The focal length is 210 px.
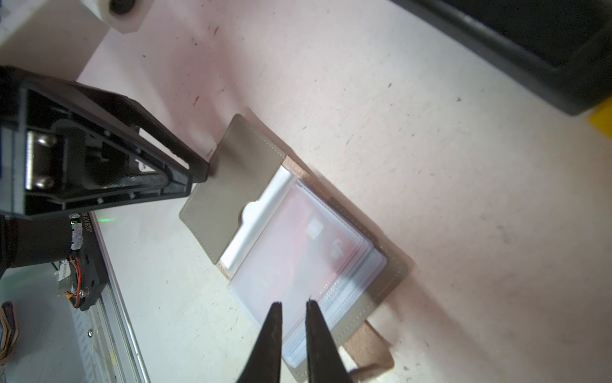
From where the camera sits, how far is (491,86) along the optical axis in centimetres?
10.1

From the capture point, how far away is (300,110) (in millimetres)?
151

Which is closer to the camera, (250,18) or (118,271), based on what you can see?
(250,18)

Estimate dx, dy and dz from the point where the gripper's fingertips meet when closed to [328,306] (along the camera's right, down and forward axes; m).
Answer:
(0.021, 0.014, 0.033)

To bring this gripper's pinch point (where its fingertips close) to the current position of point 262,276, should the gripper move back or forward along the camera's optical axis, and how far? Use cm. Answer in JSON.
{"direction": "forward", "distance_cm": 5.0}

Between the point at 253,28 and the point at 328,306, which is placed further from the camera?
the point at 253,28

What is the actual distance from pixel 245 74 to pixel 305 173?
0.100 metres

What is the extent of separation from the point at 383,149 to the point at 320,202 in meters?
0.046

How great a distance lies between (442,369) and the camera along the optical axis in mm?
106

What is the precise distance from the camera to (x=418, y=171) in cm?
11.4

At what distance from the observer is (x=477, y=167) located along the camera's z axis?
102 mm

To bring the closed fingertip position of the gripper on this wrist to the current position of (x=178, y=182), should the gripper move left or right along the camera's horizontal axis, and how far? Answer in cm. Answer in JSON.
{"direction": "left", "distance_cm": 7.2}

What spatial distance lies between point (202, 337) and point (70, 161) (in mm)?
160

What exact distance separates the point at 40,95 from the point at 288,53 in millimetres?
139

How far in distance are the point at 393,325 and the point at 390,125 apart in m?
0.104

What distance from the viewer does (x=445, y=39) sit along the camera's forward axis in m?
0.111

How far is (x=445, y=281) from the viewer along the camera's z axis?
0.108 m

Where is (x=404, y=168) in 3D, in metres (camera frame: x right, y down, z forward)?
(0.060, -0.012, 0.118)

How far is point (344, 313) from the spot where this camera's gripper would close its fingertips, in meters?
0.045

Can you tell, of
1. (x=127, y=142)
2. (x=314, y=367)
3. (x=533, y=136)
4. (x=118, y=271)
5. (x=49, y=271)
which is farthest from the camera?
(x=49, y=271)

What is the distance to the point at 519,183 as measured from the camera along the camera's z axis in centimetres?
9.5

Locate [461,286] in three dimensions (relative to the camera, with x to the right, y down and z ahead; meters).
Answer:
(0.081, 0.044, 0.104)

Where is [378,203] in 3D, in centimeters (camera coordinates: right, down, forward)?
(4.8, 0.7, 12.4)

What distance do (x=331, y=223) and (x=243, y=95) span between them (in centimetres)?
12.5

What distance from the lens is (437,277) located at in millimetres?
109

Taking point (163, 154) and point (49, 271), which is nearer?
point (163, 154)

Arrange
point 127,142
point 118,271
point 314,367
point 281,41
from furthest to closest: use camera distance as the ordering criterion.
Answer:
point 118,271
point 281,41
point 127,142
point 314,367
